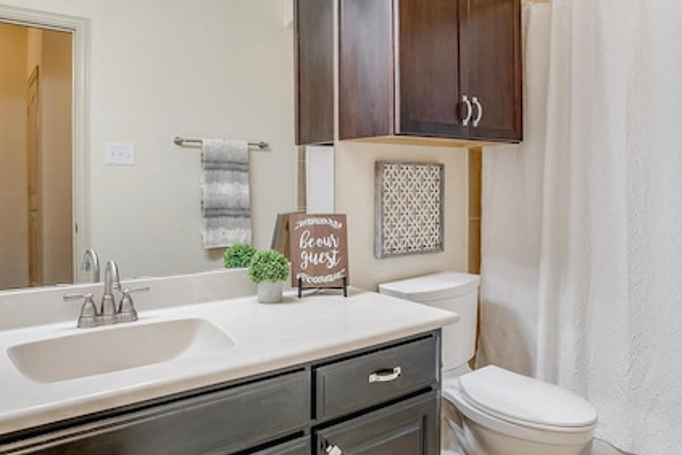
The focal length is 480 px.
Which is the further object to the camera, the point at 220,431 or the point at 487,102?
the point at 487,102

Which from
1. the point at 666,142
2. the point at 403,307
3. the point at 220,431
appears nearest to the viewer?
the point at 220,431

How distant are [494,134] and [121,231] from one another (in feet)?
4.68

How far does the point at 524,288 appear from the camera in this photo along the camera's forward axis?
89.3 inches

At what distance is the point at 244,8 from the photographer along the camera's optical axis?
1568 mm

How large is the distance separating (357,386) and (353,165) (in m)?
0.89

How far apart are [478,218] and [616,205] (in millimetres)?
632

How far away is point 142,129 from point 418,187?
1174 millimetres

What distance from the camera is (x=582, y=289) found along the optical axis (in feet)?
6.81

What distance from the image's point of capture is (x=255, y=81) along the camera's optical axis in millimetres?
1620

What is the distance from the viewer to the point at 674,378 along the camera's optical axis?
1868 mm

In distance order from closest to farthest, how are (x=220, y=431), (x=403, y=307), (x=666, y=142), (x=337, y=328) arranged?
1. (x=220, y=431)
2. (x=337, y=328)
3. (x=403, y=307)
4. (x=666, y=142)

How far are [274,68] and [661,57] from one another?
4.72 feet

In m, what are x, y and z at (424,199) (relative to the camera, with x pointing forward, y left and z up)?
(2.13, -0.36, 0.13)

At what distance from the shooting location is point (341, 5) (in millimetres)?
1740

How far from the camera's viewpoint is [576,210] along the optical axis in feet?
6.77

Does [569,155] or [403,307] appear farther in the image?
[569,155]

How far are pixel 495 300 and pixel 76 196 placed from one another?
188 centimetres

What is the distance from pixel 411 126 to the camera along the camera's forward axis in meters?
1.59

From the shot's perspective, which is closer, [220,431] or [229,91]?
[220,431]

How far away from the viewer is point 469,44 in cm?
177

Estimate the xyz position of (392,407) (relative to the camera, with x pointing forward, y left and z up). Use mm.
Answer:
(1321, -131, -473)

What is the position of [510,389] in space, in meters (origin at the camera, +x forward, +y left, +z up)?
(1.83, -0.60, -0.58)
